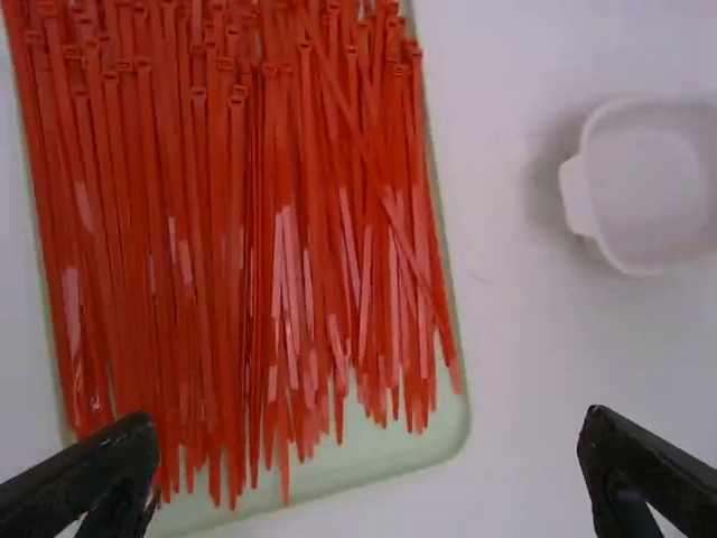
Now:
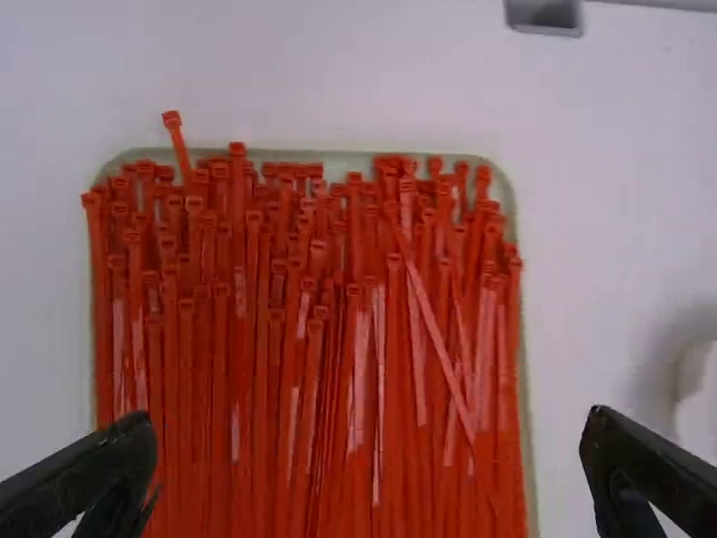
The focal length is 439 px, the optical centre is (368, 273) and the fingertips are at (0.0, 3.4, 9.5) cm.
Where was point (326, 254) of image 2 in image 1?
[241, 41]
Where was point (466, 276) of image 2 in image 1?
[373, 66]
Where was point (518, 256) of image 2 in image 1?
[418, 47]
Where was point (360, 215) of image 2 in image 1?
[270, 8]
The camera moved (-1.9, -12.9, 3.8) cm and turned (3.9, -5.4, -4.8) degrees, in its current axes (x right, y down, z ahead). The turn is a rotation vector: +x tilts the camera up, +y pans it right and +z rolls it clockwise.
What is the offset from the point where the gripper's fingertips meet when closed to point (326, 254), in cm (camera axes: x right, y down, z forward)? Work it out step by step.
Same point in image 1: (241, 41)
Lens distortion: small
Corrected for the turn = (241, 41) rotated by (-3.9, 5.4, 4.8) degrees = (306, 75)
Parallax in y = 75 − 254 = -179 px
Pixels from centre = 75 − 273 = -198 px
Depth = (focal length × move down − pixels from centre × move ahead) / parallax = (439 × (-12.9) − (-198) × 3.8) / (-179) = (-5663.1 − (-752.4)) / (-179) = -4910.7 / (-179) = 27.4 cm
Right of the camera = (x − centre x) × depth / focal length = (326 − 368) × 27.4 / 439 = -2.6 cm
Down from the camera = (y − centre y) × depth / focal length = (254 − 273) × 27.4 / 439 = -1.2 cm
From the fingertips = (right, down, depth) − fingertips = (-2.6, -1.2, 27.4) − (0.0, 3.4, 9.5) = (-2.6, -4.6, 17.9) cm
Between the fingers? no
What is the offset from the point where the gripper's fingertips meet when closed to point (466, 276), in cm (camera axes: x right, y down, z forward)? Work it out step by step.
Same point in image 1: (373, 66)
Lens distortion: small
Corrected for the turn = (373, 66) rotated by (-3.9, 5.4, 4.8) degrees = (430, 103)
Parallax in y = 103 − 276 = -173 px
Pixels from centre = 103 − 273 = -170 px
Depth = (focal length × move down − pixels from centre × move ahead) / parallax = (439 × (-12.9) − (-170) × 3.8) / (-173) = (-5663.1 − (-646)) / (-173) = -5017.1 / (-173) = 29.0 cm
Right of the camera = (x − centre x) × depth / focal length = (466 − 368) × 29.0 / 439 = 6.5 cm
Down from the camera = (y − centre y) × depth / focal length = (276 − 273) × 29.0 / 439 = 0.2 cm
From the fingertips = (right, down, depth) − fingertips = (6.5, 0.2, 29.0) − (0.0, 3.4, 9.5) = (6.5, -3.2, 19.5) cm
Between the fingers? no
